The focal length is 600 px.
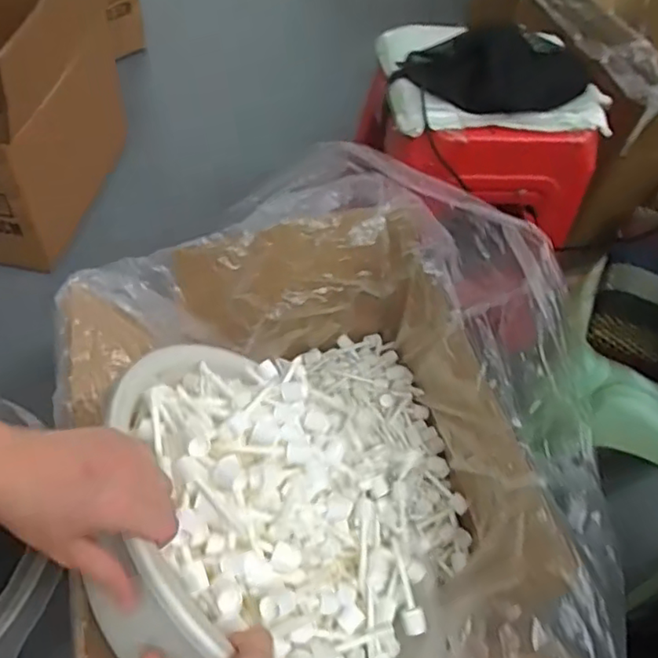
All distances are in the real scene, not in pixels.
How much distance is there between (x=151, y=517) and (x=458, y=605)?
0.30m

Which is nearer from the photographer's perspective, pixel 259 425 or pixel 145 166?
pixel 259 425

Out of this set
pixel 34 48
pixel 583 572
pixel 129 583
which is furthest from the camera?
pixel 34 48

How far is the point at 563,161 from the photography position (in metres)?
0.85

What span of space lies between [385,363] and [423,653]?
41.0cm

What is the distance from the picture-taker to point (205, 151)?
1656 millimetres

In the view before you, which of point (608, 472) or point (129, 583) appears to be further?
point (608, 472)

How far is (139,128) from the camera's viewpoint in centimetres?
163.2

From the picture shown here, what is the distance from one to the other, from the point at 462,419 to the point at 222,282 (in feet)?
0.97

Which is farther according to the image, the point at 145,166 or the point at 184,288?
the point at 145,166

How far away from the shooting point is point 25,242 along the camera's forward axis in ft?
3.65

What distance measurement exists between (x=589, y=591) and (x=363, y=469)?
217 millimetres

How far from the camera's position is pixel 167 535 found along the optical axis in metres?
0.38

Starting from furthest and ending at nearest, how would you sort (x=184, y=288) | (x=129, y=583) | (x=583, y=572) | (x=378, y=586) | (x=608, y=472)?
(x=608, y=472) → (x=184, y=288) → (x=378, y=586) → (x=583, y=572) → (x=129, y=583)

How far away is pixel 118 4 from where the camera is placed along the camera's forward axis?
4.765 feet

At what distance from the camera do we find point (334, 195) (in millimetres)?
710

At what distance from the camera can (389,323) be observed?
860mm

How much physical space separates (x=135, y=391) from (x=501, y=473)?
0.34 meters

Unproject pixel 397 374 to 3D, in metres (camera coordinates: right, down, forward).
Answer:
(0.095, 0.063, 0.837)

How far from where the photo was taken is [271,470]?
0.49m

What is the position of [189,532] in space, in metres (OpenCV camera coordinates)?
(-0.097, 0.142, 0.421)

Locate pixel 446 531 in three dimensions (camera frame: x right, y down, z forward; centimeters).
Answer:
(13.9, 23.9, 71.6)

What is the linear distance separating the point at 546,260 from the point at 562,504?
0.26 metres
